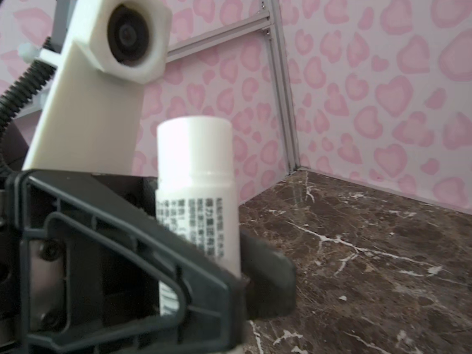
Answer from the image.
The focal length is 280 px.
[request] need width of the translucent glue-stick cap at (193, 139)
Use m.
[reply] 0.022 m
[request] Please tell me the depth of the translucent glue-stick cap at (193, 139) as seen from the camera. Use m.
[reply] 0.077 m
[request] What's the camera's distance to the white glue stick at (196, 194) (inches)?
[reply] 3.0 in
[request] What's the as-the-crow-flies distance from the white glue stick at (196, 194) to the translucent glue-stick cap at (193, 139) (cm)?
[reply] 1.4 cm
